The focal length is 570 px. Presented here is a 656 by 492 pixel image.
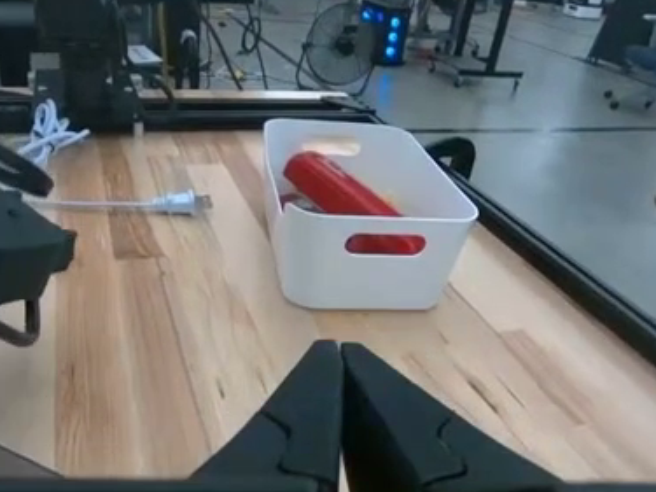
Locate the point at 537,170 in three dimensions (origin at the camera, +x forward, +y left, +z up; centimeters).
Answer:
(353.5, -124.5, 44.4)

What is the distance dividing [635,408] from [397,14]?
4854 millimetres

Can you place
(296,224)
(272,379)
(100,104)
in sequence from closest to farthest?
(272,379) < (296,224) < (100,104)

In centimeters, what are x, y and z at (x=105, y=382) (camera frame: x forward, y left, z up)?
(32.7, 13.2, -8.1)

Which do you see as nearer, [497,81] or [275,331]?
[275,331]

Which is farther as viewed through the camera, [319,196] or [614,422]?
[319,196]

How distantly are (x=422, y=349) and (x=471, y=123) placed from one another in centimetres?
397.6

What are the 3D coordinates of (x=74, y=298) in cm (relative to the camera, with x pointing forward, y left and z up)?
(39.1, 17.9, -3.7)

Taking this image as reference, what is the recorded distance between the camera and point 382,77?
494.2cm

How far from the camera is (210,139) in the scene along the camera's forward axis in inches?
27.40

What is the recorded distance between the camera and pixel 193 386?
0.336 metres

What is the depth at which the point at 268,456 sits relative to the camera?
0.063 m

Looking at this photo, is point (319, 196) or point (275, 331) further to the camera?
point (319, 196)

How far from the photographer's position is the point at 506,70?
17.332 feet

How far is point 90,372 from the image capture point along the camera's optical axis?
0.332 m

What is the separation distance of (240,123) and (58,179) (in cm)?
26.4

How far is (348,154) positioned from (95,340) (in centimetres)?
30.7

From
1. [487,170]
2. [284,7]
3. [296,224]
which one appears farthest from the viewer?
[284,7]

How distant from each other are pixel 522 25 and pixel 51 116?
5.918 metres

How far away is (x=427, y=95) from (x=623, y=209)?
1.945m

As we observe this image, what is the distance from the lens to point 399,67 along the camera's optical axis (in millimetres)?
5210

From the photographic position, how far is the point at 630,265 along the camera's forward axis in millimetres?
2643

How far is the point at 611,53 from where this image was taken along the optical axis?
17.493 feet
